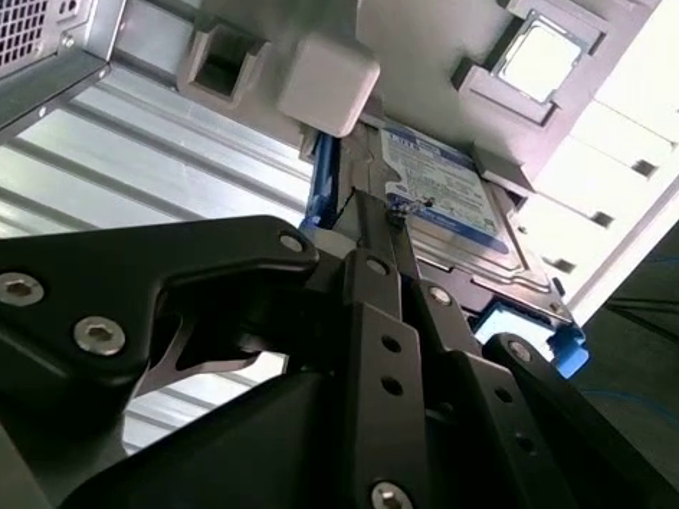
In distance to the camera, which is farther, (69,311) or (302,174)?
(302,174)

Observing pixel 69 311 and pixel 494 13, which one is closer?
pixel 69 311

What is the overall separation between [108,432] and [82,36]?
28.6 cm

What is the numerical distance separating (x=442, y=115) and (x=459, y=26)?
0.048m

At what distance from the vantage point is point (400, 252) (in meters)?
0.139

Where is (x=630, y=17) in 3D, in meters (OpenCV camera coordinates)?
(0.152, -0.124, 0.299)

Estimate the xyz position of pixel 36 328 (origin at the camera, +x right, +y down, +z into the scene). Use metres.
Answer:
(-0.037, 0.009, 0.069)

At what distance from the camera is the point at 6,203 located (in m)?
0.371

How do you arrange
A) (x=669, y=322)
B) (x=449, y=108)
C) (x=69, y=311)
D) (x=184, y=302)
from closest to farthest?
1. (x=69, y=311)
2. (x=184, y=302)
3. (x=449, y=108)
4. (x=669, y=322)

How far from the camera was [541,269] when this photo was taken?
0.796ft

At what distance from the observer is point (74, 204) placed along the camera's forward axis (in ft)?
1.217

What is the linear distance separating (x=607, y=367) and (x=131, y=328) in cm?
155.9

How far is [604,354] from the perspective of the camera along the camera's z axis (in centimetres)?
142.1

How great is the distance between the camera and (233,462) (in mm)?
68

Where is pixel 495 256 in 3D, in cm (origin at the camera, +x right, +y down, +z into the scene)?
(6.3, 0.1, 23.1)

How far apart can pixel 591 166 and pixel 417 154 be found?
0.128m

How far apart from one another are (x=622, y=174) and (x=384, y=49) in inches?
6.60

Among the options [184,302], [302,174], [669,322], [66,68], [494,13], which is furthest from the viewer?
[669,322]

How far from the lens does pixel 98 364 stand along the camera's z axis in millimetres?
68

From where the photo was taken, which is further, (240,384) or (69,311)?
(240,384)

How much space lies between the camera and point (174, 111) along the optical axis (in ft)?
1.108

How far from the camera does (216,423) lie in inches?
2.87

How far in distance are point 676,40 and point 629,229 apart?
0.117 m
